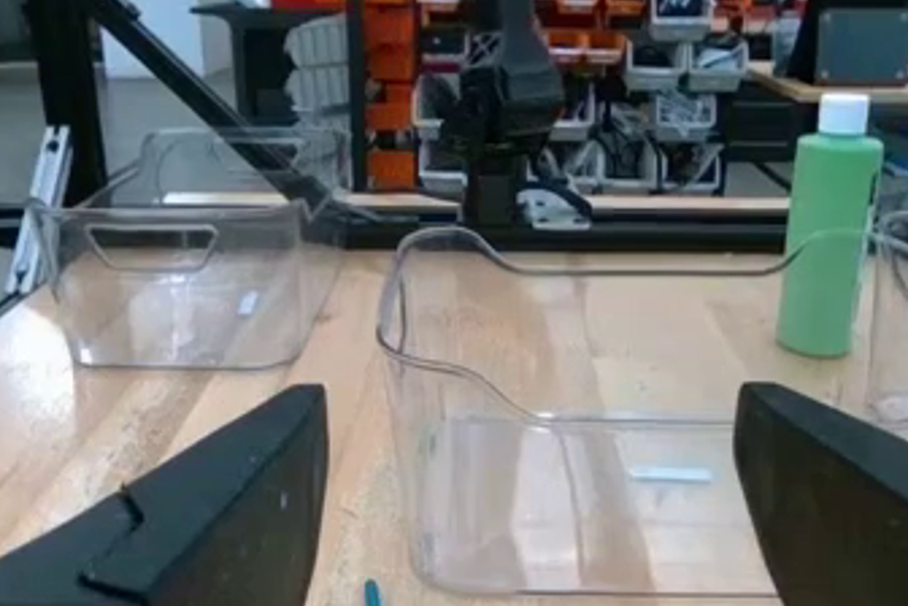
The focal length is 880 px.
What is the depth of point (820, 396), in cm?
51.3
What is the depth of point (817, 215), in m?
0.54
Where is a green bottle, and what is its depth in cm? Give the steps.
Position in the image: (839, 155)
Edges: (805, 352), (850, 96)
Apparent size = sqrt((850 - 805)^2 + (352 - 96)^2) = 260 px
Physical size: about 16.2 cm
Distance = focal length * physical size / apparent size = 880 * 16.2 / 260 = 54.8 cm
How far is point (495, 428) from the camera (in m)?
0.34
